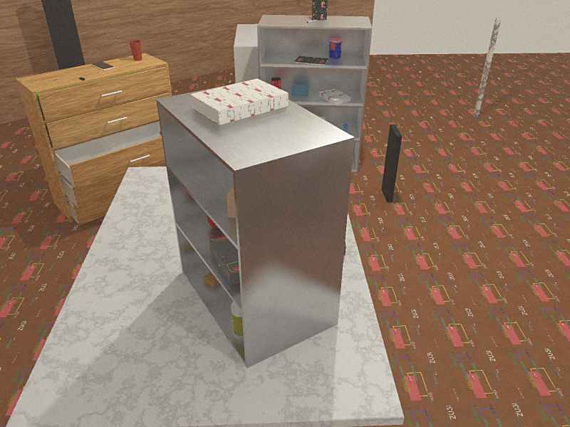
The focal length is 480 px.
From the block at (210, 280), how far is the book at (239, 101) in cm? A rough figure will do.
About 56 cm
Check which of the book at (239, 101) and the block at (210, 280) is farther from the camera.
The block
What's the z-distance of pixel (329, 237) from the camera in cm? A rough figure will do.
About 111 cm
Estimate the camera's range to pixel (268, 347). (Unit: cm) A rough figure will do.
About 118 cm
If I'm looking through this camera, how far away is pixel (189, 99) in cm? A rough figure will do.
About 117 cm
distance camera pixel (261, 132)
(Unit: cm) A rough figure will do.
About 101 cm
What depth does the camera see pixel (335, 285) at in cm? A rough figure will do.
About 121 cm
